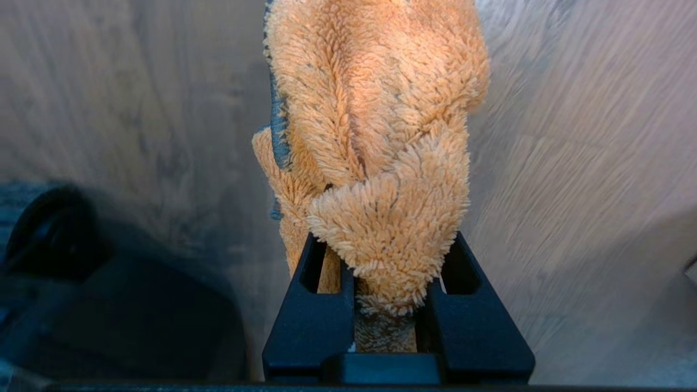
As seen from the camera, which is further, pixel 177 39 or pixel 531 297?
pixel 531 297

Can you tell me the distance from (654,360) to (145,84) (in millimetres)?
886

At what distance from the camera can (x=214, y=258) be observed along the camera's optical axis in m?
0.469

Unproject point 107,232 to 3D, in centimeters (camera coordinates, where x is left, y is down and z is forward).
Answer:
(31.7, 4.5, 45.4)

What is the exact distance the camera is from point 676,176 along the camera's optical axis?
410 millimetres

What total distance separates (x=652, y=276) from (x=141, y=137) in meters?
0.693

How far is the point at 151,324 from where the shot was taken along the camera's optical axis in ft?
1.211

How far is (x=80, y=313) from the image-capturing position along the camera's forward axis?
11.71 inches

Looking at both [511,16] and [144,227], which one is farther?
[144,227]

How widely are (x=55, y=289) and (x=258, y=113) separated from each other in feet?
0.783

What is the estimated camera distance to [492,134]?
14.57 inches

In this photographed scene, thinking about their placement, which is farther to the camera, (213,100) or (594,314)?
(594,314)

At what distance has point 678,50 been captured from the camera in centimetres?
33.5

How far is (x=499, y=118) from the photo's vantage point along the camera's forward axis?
361 mm

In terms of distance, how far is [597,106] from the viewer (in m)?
0.359

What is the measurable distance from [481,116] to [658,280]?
1.315 feet

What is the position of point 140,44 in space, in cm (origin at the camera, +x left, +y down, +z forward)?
(20.3, -14.8, 33.5)

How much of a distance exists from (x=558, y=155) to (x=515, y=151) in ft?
0.165

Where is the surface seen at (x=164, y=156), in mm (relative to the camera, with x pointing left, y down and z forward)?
(209, -45, 391)

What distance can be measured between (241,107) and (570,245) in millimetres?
438

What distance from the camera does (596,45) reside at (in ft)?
1.076
